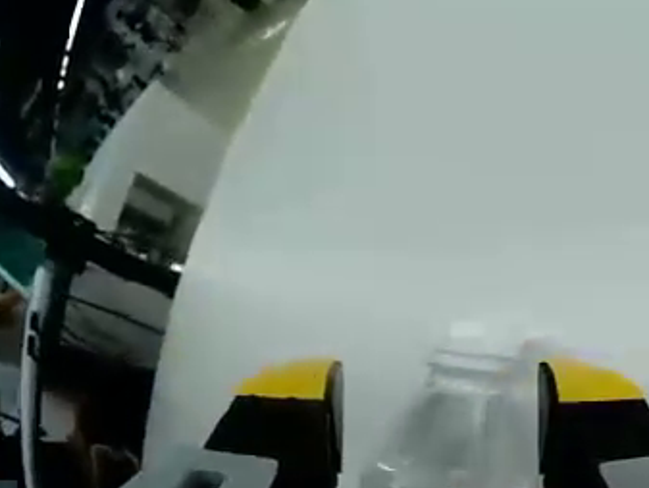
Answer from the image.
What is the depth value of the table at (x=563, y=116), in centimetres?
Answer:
Estimated at 16.8 centimetres.
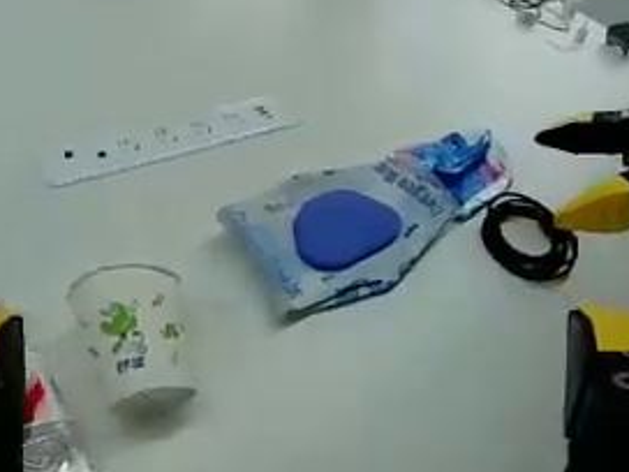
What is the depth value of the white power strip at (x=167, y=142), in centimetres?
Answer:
Estimated at 47.2 centimetres.
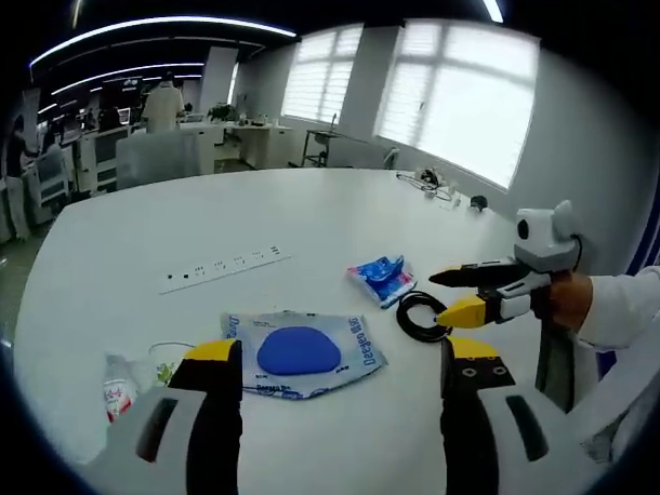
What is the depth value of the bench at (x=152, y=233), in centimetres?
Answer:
Estimated at 42.5 centimetres.
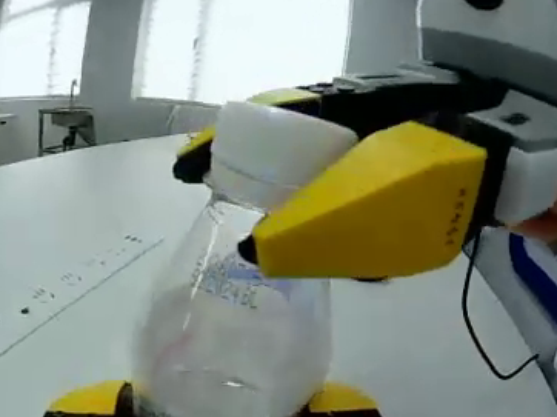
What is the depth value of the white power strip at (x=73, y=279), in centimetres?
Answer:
Estimated at 28.9 centimetres.
